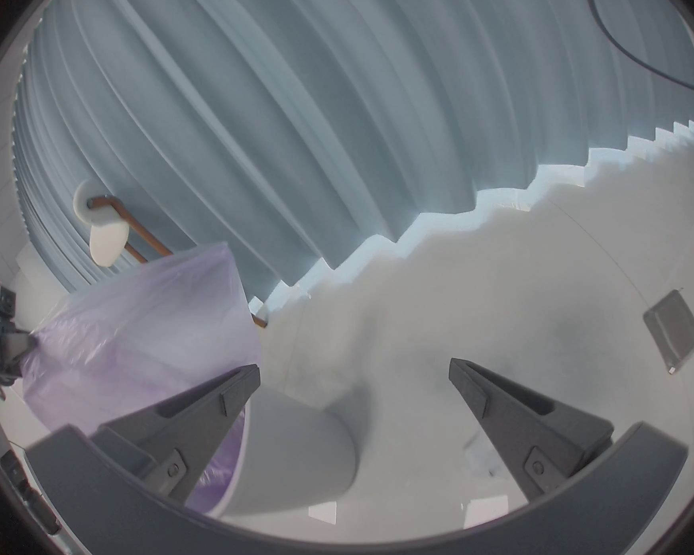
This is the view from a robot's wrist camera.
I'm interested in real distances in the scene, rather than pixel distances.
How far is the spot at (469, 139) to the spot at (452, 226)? around 0.233 m
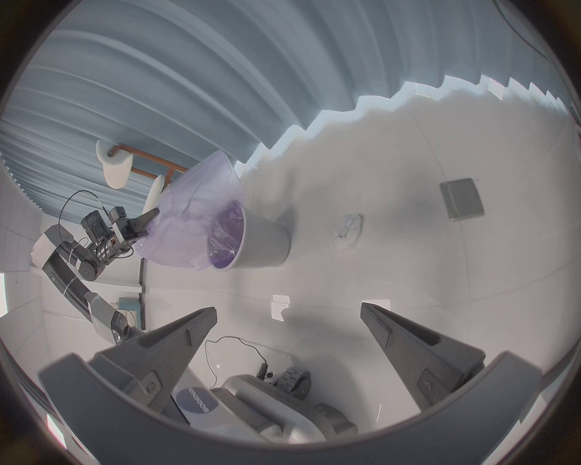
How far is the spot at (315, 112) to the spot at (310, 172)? around 0.299 m
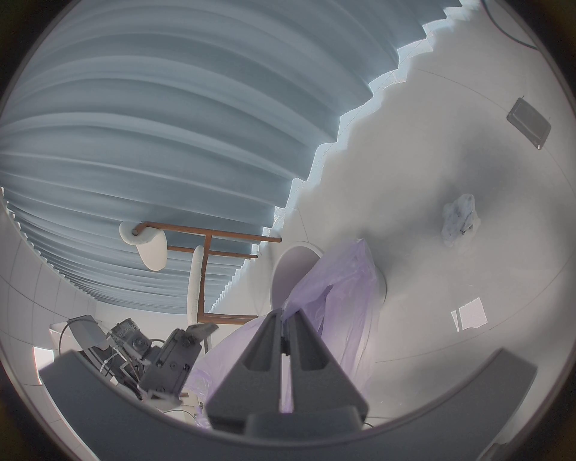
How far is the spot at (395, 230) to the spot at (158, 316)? around 4.053 m
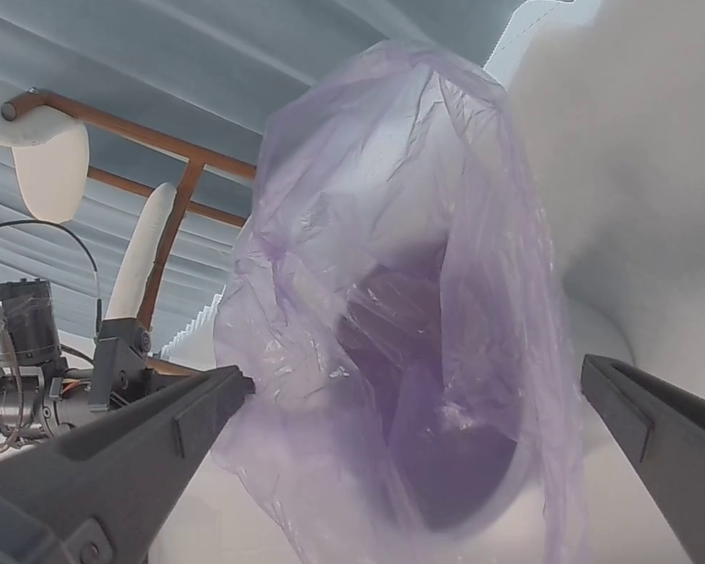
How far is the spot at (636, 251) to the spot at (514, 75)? around 0.375 m
